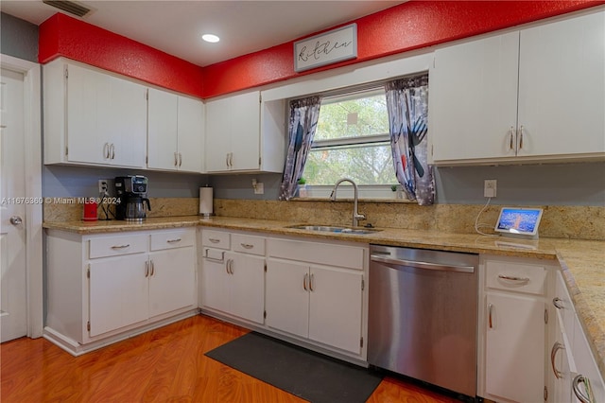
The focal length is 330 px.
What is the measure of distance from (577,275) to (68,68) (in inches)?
130

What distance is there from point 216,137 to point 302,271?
1.85 meters

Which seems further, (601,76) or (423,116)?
(423,116)

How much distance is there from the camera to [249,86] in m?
3.21

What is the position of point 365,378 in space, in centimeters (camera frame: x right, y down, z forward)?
(40, 112, 207)

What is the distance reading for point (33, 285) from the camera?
2.64m

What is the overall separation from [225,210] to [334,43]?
212cm

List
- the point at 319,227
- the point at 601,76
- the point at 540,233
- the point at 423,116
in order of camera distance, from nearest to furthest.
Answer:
the point at 601,76, the point at 540,233, the point at 423,116, the point at 319,227

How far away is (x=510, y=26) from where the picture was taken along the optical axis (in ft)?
6.46

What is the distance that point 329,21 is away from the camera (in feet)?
8.43

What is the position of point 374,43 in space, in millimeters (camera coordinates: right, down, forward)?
(540, -1182, 2451)

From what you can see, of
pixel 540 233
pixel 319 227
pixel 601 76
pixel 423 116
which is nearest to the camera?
pixel 601 76

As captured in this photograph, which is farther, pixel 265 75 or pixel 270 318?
pixel 265 75

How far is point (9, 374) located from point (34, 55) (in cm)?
233

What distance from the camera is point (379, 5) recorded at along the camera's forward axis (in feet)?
7.71

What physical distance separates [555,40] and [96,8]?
9.91ft

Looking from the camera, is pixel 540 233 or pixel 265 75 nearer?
pixel 540 233

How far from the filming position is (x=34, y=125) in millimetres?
2590

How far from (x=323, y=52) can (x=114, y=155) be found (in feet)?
6.43

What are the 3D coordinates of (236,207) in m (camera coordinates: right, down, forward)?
(-0.73, 0.07, 3.67)

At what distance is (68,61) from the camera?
2.52 m

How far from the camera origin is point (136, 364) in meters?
2.21

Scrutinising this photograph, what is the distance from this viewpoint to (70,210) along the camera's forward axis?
2801 millimetres
